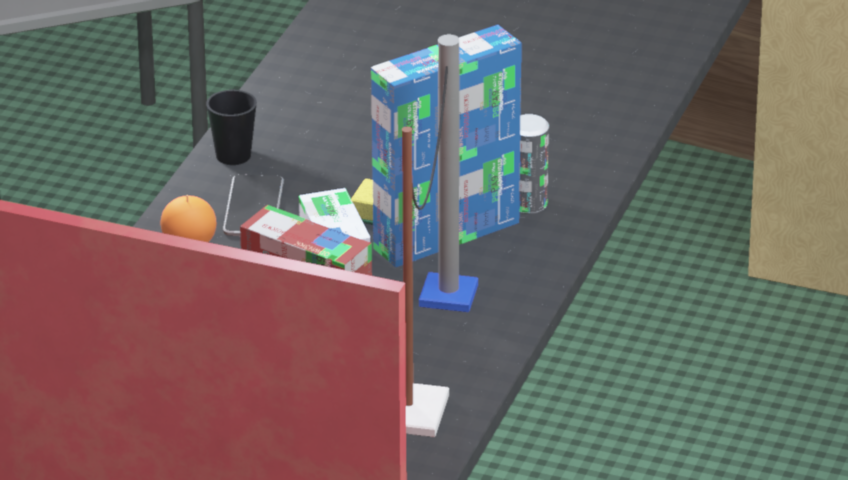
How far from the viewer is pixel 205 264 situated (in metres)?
4.538

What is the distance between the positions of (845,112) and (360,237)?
158.4cm

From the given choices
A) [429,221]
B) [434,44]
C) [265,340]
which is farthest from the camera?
[434,44]

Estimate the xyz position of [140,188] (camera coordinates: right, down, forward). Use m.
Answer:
(-0.512, -0.093, 7.038)

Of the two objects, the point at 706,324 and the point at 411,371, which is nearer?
the point at 411,371

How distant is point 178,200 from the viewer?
5290mm

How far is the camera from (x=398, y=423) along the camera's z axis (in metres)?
4.564

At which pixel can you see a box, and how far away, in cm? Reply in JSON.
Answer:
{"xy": [478, 142], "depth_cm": 524.8}

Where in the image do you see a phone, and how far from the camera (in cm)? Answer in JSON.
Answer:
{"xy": [250, 199], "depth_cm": 540.1}

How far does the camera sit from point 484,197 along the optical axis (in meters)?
5.304

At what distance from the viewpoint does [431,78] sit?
5.144 meters

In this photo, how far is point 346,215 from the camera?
5234 mm

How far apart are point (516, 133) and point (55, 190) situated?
1925 mm

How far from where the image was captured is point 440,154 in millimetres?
5080

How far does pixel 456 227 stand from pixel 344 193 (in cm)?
20.8

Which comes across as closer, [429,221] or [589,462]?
[429,221]

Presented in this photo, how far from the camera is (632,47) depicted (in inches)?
226.65

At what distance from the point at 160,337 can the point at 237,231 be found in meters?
0.726

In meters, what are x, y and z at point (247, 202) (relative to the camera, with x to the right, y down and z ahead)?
(-0.245, -0.052, 5.395)
